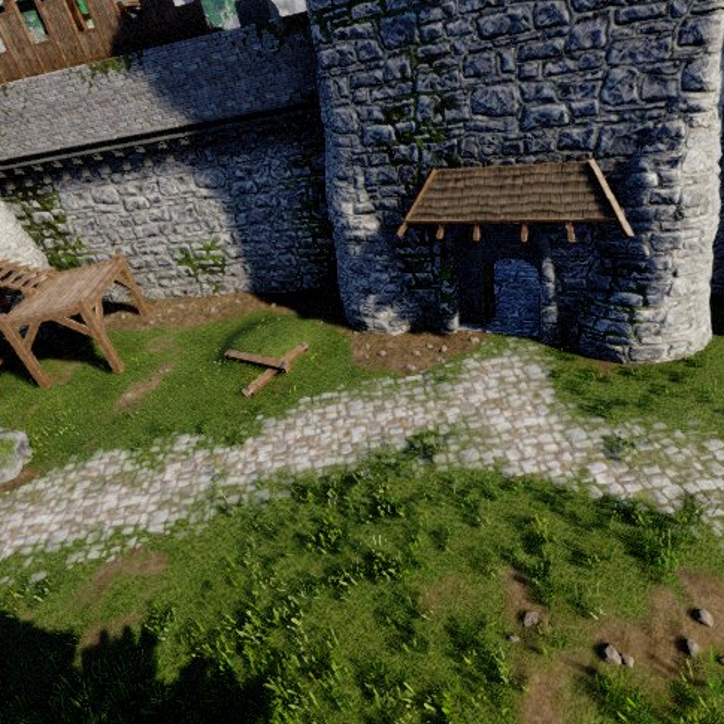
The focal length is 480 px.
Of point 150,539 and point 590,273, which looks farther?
point 590,273

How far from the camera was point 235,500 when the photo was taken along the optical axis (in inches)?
509

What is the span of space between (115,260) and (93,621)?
1396cm

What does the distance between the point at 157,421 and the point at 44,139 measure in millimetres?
12348

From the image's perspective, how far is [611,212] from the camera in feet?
39.3

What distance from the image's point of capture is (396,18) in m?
11.7

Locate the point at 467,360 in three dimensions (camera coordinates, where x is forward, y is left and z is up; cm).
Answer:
(1575, -344, 12)

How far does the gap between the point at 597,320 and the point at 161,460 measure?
13675 millimetres

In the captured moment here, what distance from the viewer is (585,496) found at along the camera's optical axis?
11262 millimetres

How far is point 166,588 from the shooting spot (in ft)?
37.1

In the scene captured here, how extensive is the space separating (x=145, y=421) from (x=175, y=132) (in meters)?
10.6

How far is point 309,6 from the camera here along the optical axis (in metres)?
12.4

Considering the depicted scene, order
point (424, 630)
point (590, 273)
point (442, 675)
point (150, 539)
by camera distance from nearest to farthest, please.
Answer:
1. point (442, 675)
2. point (424, 630)
3. point (150, 539)
4. point (590, 273)

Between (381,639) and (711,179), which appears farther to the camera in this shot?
(711,179)

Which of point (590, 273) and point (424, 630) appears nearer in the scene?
point (424, 630)

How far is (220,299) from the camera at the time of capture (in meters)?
21.6

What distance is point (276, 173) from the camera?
17.8m

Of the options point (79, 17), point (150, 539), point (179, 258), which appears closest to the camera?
point (150, 539)

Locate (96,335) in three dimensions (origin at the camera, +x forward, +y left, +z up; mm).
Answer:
(17291, 9779, 1048)

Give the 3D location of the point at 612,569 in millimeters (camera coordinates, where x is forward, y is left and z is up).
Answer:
(9938, -4907, -4010)

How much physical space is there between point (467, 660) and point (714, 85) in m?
13.0

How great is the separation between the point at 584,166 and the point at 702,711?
441 inches

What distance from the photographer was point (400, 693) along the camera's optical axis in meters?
8.96
